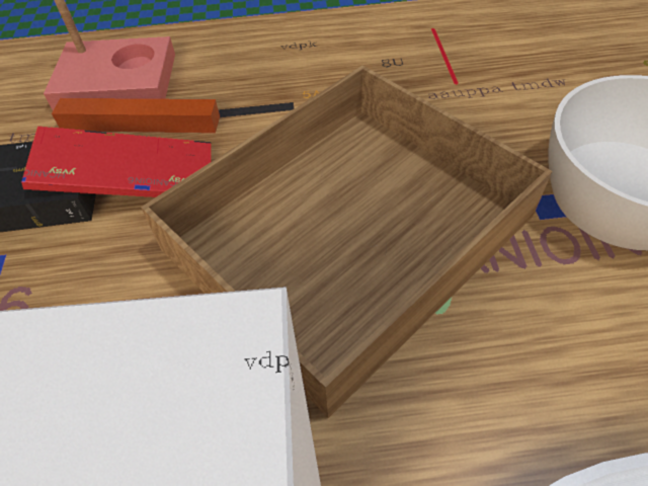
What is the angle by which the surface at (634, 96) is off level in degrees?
82

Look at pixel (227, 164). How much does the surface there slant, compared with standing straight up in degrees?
0

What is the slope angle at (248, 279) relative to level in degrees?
0

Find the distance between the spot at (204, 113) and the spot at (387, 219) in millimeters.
150

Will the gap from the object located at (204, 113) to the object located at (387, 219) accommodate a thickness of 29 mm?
yes

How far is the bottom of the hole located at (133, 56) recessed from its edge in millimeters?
11

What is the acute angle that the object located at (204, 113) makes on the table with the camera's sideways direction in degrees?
4

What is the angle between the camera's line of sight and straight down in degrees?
37

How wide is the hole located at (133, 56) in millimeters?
33

